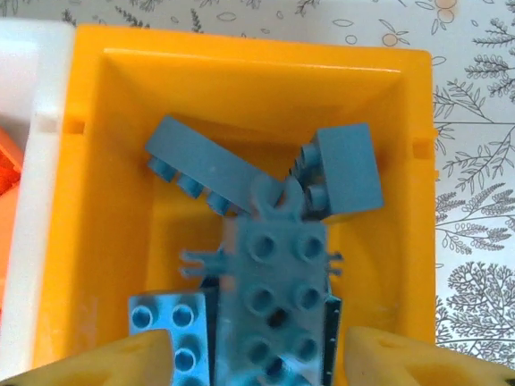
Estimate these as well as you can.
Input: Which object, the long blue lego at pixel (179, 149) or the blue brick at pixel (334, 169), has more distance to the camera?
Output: That's the long blue lego.
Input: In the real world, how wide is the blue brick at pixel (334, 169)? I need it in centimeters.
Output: I'd say 2.9 centimeters.
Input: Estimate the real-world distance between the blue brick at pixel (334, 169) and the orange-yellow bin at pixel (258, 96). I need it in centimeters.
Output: Close to 4.0 centimeters.
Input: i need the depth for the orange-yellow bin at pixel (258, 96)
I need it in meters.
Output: Roughly 0.131 meters.
